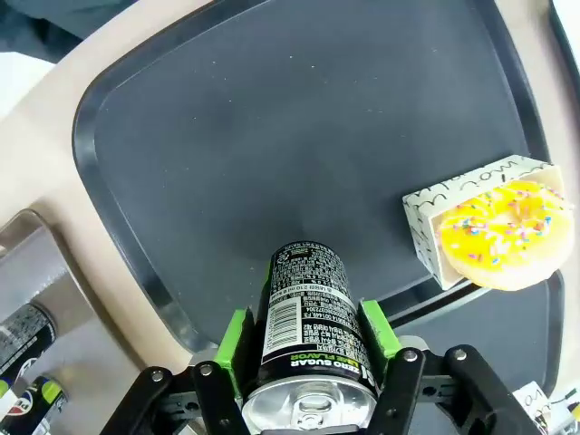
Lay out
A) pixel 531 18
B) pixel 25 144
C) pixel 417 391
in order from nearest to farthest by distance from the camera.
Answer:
pixel 417 391 < pixel 531 18 < pixel 25 144

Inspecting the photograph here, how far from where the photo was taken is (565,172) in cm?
21.1

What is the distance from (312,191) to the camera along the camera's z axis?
224mm

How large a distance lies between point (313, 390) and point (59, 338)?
323 mm

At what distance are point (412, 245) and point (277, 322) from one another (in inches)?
5.66

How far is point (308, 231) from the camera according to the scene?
0.233m

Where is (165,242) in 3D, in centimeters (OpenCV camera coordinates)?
(-9.5, 1.6, 24.0)

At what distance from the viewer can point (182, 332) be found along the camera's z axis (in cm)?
26.0

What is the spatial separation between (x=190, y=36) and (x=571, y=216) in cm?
27.0

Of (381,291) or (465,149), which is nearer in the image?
(465,149)

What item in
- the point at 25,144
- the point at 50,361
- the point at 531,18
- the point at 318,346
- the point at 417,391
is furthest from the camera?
the point at 50,361

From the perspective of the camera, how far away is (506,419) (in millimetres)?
64

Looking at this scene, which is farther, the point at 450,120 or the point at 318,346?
the point at 450,120

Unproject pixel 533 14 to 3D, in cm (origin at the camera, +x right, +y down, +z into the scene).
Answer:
(19.5, -16.7, 17.0)

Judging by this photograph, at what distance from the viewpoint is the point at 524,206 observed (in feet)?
0.532

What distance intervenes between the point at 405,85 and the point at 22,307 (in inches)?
15.93

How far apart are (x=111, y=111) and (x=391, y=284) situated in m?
0.252

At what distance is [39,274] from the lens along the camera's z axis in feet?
0.840

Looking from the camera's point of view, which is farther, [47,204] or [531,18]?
[47,204]

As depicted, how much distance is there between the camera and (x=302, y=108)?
207mm

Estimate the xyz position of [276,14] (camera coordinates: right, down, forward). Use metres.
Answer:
(-0.009, -0.136, 0.187)

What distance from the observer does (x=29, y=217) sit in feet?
0.736

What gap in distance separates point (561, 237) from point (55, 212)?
1.224 ft
